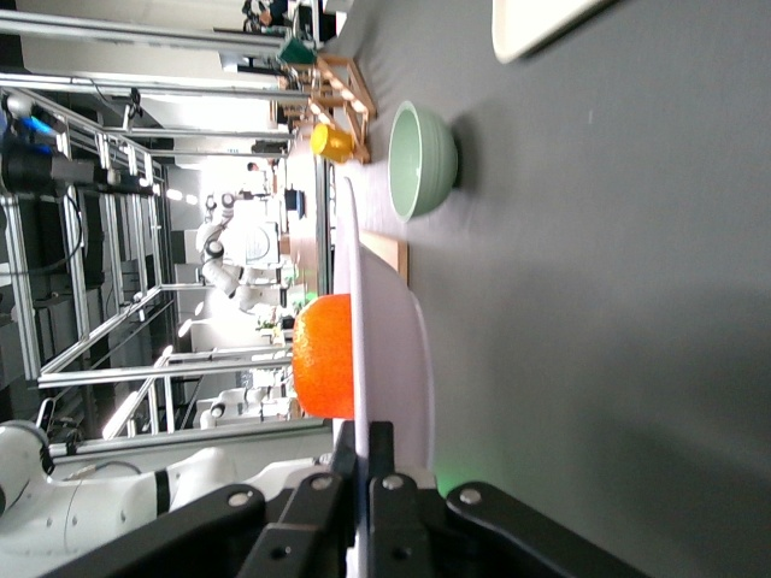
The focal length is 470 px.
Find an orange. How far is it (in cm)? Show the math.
Location: (322, 348)
Endpoints: (321, 296), (324, 417)
Span in pixels = √((324 - 321)² + (417 - 296)²) = 121 px
Actual span ≈ 6.0 cm
Distance = focal length · actual span / span in pixels = 470 · 6.0 / 121 = 23.3 cm
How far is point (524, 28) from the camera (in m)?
0.379
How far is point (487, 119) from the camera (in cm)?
45.9
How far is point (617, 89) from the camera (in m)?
0.289
